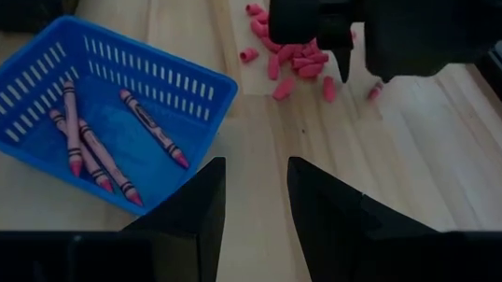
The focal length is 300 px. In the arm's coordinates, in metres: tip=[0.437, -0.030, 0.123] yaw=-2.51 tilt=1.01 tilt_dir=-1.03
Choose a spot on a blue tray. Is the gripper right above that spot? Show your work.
Blue tray: pixel (78, 52)
Spot straight below the gripper: (220, 252)
Offset right in the image ≈ -0.128 m
Offset up in the image ≈ 0.144 m
Image right, in the arm's axes = (cos(yaw), sin(yaw)) = (cos(-2.51), sin(-2.51)) = (-0.807, -0.590)
Image up, in the arm's axes = (-sin(yaw), cos(yaw)) = (0.590, -0.807)
Move = offset right * image right + offset up * image up = -0.128 * (-0.807, -0.590) + 0.144 * (0.590, -0.807) = (0.188, -0.041) m
Goal = tip + move = (0.437, -0.030) + (0.188, -0.041) = (0.625, -0.071) m
Distance to move = sqrt(0.188^2 + (-0.041)^2) = 0.192 m
Lined up (within 0.02 m)? 0.192 >= 0.02, so no
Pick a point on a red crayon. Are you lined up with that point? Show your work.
Red crayon: pixel (126, 185)
Spot straight below the gripper: (220, 252)
Offset right in the image ≈ -0.070 m
Offset up in the image ≈ 0.039 m
Image right, in the arm's axes = (cos(yaw), sin(yaw)) = (cos(-2.51), sin(-2.51)) = (-0.807, -0.590)
Image up, in the arm's axes = (-sin(yaw), cos(yaw)) = (0.590, -0.807)
Move = offset right * image right + offset up * image up = -0.070 * (-0.807, -0.590) + 0.039 * (0.590, -0.807) = (0.080, 0.010) m
Goal = tip + move = (0.437, -0.030) + (0.080, 0.010) = (0.517, -0.020) m
Distance to move = sqrt(0.080^2 + 0.010^2) = 0.081 m
Lined up (within 0.02 m)? 0.081 >= 0.02, so no
